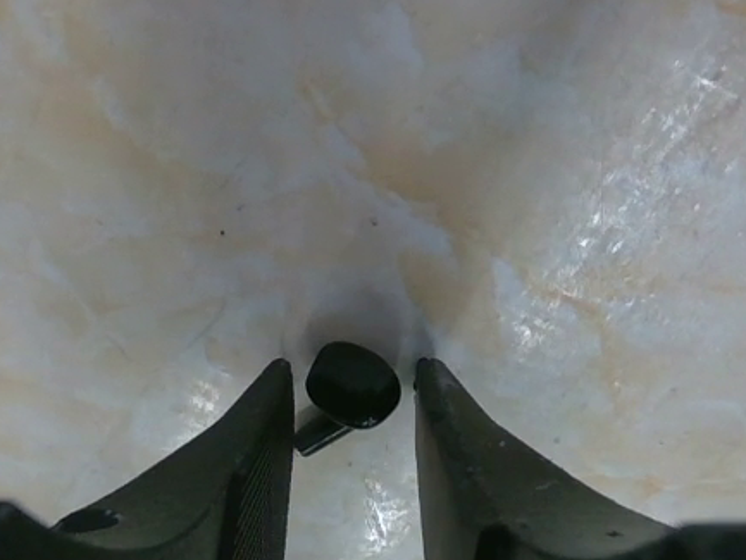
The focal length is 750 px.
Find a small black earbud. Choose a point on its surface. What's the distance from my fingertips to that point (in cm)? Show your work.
Where the fingertips would meet: at (355, 379), depth ≈ 14.9 cm
Small black earbud: at (354, 383), depth ≈ 14.4 cm
Ahead = object depth - fingertip depth = 14.4 - 14.9 = -0.5 cm
Right of the fingertips ≈ 0.0 cm
Down from the fingertips ≈ 0.0 cm
Straight-line distance = √(ahead² + right² + down²) = √((-0.5)² + 0.0² + 0.0²) = 0.5 cm
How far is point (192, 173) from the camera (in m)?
0.130
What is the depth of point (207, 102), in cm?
12.3
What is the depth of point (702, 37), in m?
0.115
